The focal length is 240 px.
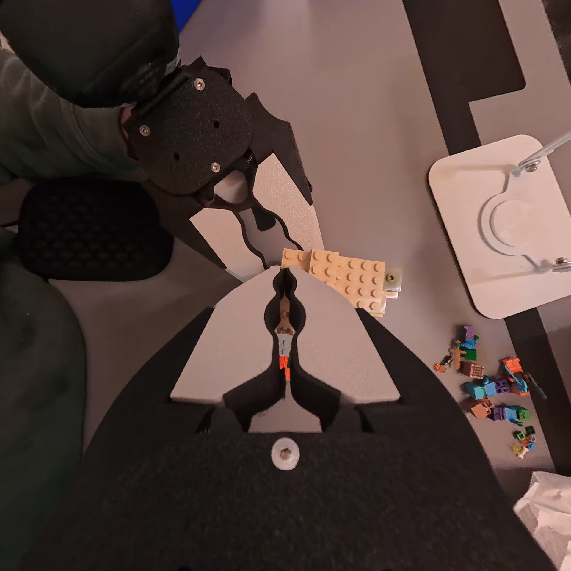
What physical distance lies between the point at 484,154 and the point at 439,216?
0.348 feet

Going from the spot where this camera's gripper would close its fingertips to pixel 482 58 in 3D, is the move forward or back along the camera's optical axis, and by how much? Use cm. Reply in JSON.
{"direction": "forward", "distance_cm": 19.6}

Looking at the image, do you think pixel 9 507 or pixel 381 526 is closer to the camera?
pixel 381 526

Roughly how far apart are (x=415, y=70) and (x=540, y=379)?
451 millimetres

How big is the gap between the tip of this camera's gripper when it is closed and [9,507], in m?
0.336

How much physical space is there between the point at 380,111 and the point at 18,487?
58.6 centimetres

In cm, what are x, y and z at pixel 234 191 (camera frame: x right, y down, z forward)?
(-3.8, -6.9, 17.6)

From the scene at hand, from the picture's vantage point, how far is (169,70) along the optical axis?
0.377 feet

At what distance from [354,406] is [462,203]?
368 mm

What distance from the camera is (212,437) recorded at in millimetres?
52

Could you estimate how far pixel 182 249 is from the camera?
31.5cm

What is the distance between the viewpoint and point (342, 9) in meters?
0.342

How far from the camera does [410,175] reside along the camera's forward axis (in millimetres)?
327

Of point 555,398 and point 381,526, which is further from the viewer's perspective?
point 555,398

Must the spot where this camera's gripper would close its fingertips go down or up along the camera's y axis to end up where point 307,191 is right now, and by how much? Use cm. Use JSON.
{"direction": "up", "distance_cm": 5.4}

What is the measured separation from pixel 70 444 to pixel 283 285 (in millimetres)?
341

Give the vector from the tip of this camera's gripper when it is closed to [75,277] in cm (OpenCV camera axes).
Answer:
(-26.2, -0.1, 15.4)

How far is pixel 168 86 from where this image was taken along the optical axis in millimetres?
130

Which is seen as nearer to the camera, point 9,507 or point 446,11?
point 9,507

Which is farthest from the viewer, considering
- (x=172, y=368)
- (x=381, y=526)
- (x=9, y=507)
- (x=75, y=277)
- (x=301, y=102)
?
(x=301, y=102)

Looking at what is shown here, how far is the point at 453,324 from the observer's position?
315 mm

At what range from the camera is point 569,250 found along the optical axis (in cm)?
31.9

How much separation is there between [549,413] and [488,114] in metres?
0.409

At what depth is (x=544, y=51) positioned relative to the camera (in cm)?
34.3

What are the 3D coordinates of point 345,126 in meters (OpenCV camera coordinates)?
(0.083, -0.220, 0.331)

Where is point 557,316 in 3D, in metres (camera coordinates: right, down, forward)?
(0.361, 0.041, 0.318)

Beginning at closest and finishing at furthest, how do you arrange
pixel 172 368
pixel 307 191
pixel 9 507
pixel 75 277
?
pixel 172 368 → pixel 307 191 → pixel 9 507 → pixel 75 277
